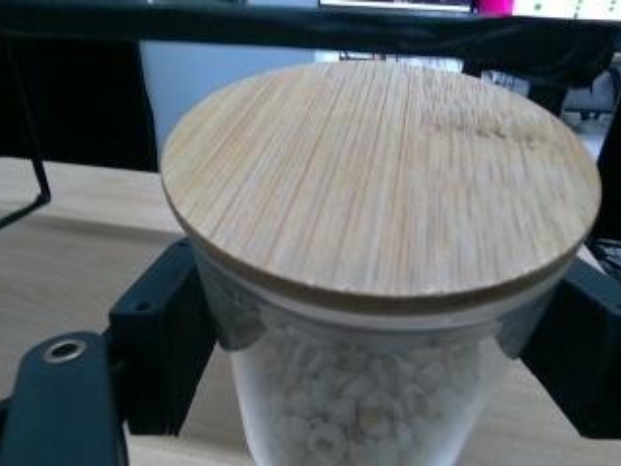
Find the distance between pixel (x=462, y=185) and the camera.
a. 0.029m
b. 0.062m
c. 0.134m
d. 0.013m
b.
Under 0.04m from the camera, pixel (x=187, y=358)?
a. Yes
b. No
b.
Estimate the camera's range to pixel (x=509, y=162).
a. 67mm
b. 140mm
a.
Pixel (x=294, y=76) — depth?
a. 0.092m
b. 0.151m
a.
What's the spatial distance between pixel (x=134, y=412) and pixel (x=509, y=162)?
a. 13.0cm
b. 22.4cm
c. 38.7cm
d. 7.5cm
d.
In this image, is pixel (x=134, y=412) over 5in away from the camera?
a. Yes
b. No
b.
